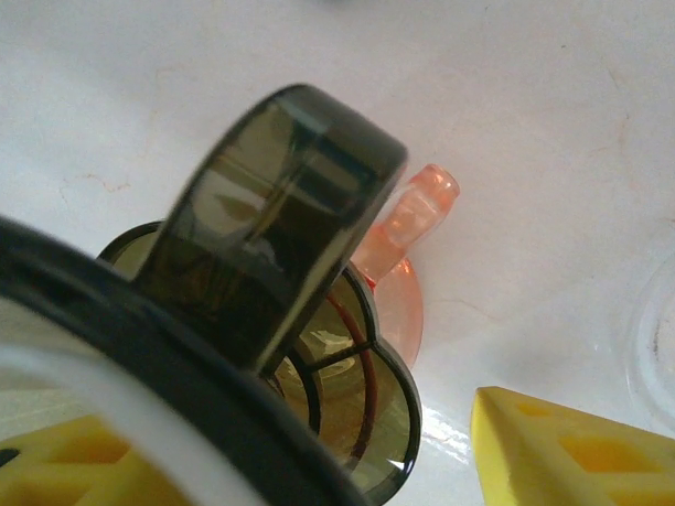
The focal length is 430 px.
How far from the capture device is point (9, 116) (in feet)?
0.676

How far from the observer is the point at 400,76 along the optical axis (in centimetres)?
17.9

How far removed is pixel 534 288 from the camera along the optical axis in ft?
0.600

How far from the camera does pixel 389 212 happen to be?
0.610 ft

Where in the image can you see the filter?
[66,378]

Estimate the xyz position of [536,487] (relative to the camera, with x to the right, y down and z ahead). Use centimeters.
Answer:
(3.0, 3.5, 6.4)

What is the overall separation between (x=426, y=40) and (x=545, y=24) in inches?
1.83

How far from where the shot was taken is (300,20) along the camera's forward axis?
18.1cm

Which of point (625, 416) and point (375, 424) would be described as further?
point (625, 416)

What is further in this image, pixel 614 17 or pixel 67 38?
pixel 67 38

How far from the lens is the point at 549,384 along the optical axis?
0.615 ft

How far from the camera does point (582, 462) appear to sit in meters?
0.073

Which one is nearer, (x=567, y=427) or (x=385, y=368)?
(x=567, y=427)

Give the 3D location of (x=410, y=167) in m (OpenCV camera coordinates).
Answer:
(0.031, -0.036, 0.183)

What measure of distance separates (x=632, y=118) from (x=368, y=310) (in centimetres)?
14.5

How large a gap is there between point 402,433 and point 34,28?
233 millimetres

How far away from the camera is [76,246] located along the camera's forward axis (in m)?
0.211

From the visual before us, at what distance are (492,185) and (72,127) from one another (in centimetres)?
19.3
